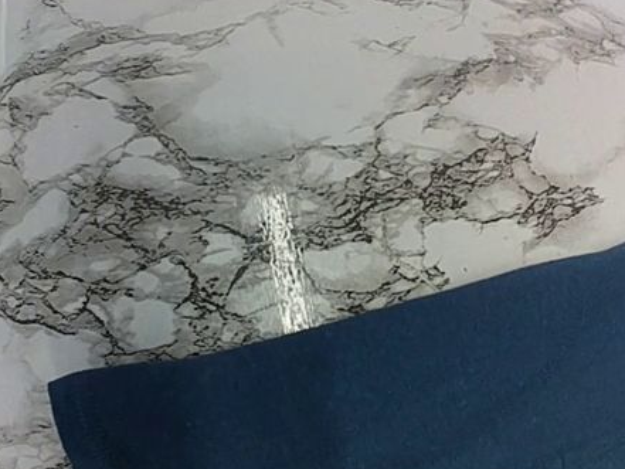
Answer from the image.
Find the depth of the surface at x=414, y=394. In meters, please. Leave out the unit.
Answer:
0.20
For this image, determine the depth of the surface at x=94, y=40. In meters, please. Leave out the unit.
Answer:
0.22
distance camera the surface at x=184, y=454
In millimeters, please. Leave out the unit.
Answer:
175
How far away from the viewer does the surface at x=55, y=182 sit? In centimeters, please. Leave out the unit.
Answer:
20
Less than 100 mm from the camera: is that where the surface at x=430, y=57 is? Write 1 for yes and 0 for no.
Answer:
0
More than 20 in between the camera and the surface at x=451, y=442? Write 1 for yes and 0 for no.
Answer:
0
